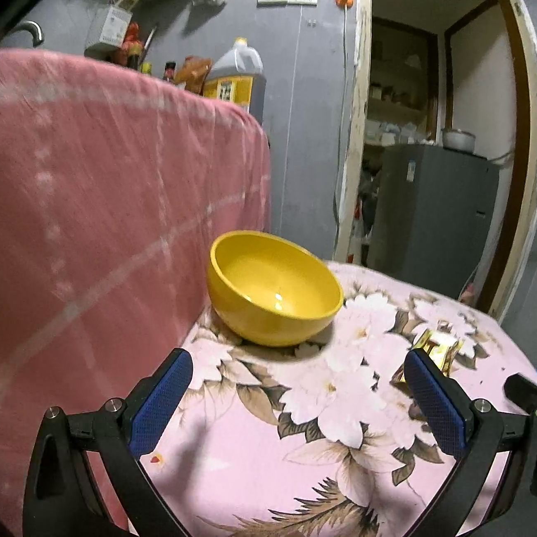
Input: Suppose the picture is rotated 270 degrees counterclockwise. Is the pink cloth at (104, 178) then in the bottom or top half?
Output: top
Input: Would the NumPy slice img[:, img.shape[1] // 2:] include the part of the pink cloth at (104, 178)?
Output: no
